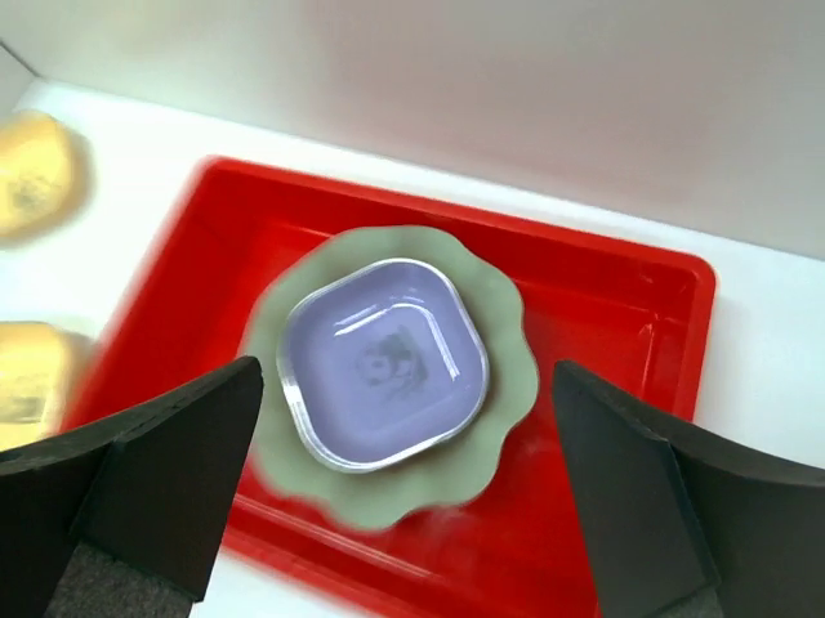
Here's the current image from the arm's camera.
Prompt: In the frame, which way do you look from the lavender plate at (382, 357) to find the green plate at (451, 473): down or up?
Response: down

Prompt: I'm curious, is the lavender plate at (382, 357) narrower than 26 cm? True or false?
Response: true

